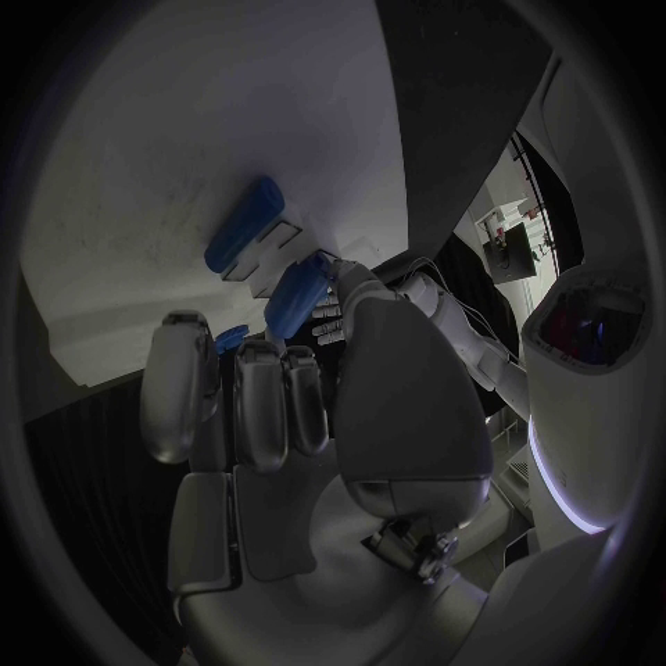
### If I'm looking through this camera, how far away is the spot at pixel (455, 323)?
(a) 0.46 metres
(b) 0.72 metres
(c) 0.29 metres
(a)

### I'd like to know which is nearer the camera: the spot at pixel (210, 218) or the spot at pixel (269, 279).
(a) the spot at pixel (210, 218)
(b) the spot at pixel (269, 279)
(a)

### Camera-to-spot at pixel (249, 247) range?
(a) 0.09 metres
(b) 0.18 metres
(a)

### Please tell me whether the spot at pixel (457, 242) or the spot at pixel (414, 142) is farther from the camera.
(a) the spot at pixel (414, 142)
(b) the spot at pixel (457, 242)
(b)

